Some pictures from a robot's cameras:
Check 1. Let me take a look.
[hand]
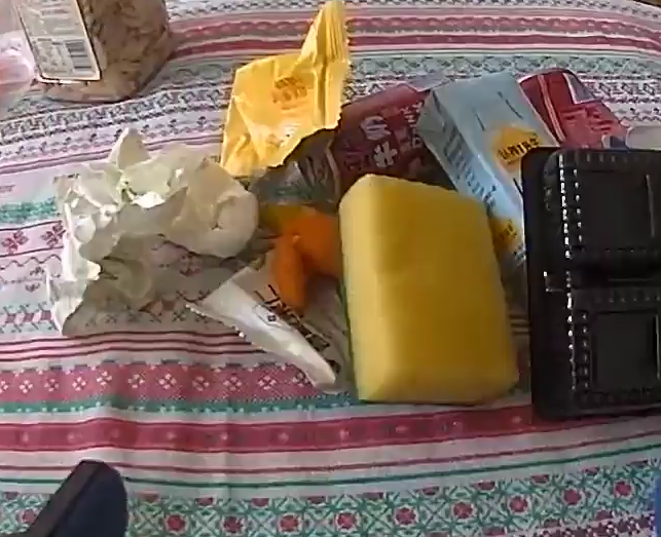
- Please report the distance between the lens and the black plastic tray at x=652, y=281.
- 23.3 cm
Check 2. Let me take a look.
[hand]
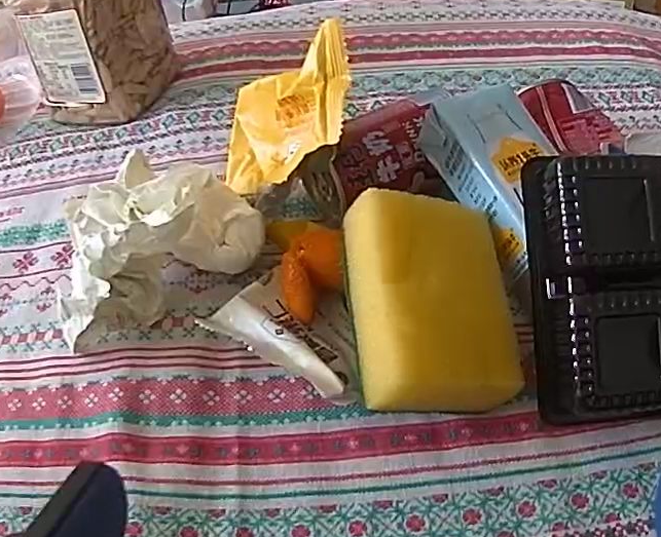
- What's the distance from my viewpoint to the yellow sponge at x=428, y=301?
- 24.1 cm
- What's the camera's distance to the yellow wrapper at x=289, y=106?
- 30.3 cm
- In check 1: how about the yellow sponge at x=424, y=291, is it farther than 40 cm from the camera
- nope
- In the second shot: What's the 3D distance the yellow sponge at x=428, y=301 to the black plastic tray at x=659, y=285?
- 9.8 cm
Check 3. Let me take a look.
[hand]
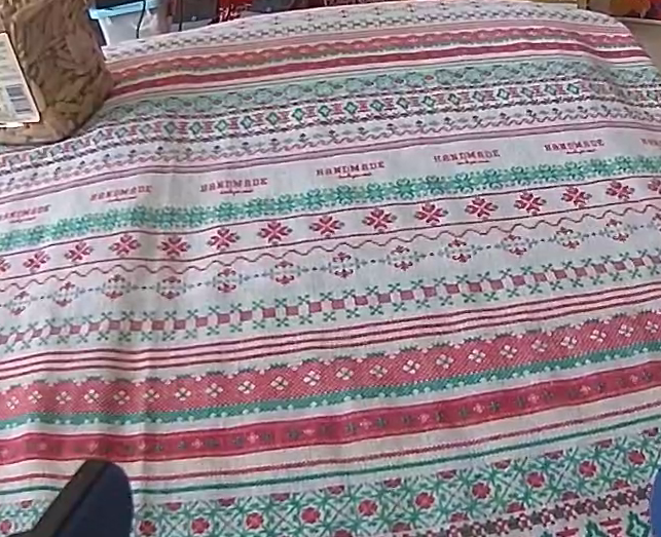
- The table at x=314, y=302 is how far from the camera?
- 30.4 cm
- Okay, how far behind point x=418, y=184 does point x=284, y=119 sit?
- 6.0 cm
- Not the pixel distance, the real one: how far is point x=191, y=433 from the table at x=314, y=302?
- 8.7 cm
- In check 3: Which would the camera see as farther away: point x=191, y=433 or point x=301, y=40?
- point x=301, y=40
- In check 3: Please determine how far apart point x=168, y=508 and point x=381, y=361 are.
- 11.2 cm
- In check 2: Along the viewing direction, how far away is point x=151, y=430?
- 25.9 cm
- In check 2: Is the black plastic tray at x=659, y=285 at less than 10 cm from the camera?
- nope
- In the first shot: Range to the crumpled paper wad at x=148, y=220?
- 25.9 cm
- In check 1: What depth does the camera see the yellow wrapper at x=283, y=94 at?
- 30.2 cm
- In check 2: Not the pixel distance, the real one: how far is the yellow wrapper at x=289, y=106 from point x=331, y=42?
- 5.3 cm
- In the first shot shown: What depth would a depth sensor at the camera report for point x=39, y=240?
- 33.3 cm
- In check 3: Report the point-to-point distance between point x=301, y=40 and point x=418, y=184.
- 21.0 cm
